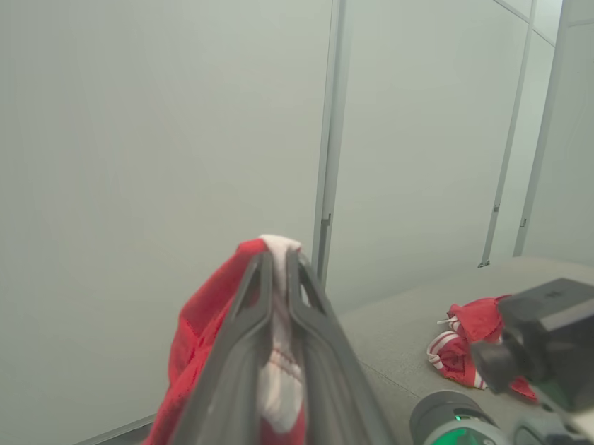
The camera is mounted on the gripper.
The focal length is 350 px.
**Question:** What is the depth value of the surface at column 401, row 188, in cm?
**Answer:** 113.7 centimetres

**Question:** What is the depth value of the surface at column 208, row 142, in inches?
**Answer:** 27.1 inches

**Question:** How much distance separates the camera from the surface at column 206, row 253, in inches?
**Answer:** 29.3 inches

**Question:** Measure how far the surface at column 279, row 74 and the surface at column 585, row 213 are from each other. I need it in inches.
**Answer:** 49.2 inches

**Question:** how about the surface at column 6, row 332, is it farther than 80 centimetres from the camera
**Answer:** no

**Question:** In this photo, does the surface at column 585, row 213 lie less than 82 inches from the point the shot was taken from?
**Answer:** yes

